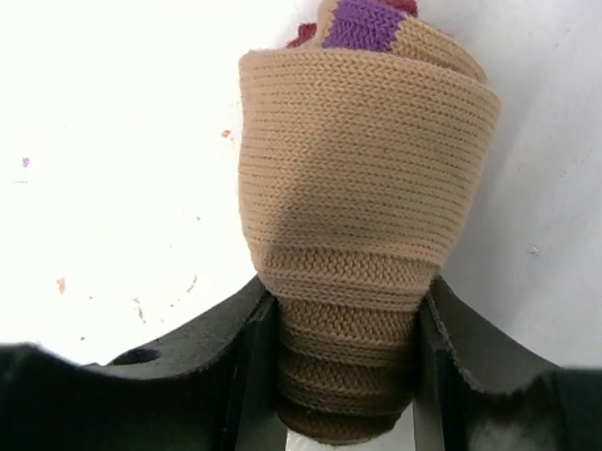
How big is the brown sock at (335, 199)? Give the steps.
Real size ≈ 8.0 cm
Edges: (278, 384), (394, 8)
Size in the image = √((394 − 278)² + (384 − 8)²) = 393 px
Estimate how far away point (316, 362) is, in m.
0.10
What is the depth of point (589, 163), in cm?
15.4
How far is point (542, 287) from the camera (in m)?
0.15
